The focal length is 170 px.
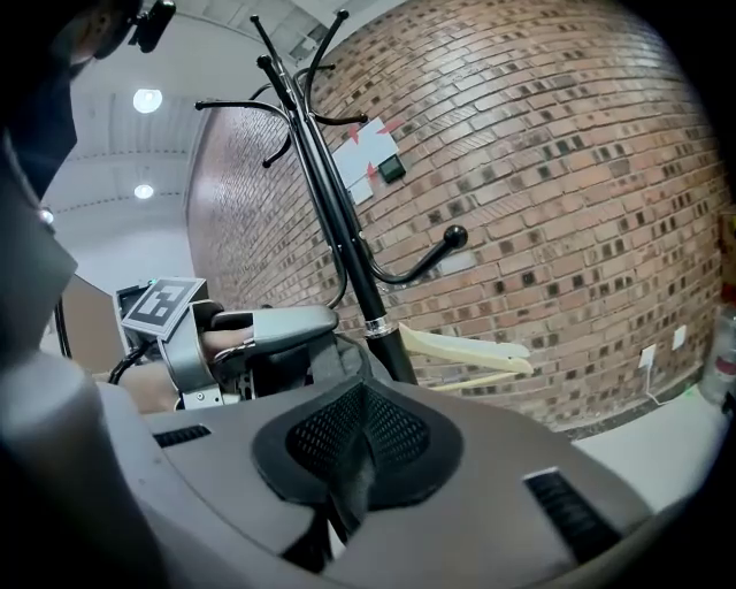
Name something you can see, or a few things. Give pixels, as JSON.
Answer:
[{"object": "pale wooden hanger", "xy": [461, 345]}]

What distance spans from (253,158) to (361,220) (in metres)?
1.281

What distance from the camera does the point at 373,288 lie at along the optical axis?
24.2 centimetres

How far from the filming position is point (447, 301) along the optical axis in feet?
2.078

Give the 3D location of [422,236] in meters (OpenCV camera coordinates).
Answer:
(0.205, -0.218, 0.622)

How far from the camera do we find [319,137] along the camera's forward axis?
221mm

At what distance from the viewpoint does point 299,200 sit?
0.907 metres

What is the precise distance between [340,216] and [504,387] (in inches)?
33.67

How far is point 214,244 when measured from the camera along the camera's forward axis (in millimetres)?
2043

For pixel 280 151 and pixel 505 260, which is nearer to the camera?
pixel 280 151

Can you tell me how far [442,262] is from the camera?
61.0cm

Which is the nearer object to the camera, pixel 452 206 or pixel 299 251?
pixel 452 206

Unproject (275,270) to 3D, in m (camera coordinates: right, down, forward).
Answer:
(-0.695, -0.173, 1.205)

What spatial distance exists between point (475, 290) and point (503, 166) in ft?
1.459

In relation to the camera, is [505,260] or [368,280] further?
[505,260]

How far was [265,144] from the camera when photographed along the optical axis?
0.966 meters

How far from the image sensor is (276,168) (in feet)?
3.121

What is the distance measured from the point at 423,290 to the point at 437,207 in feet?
1.045
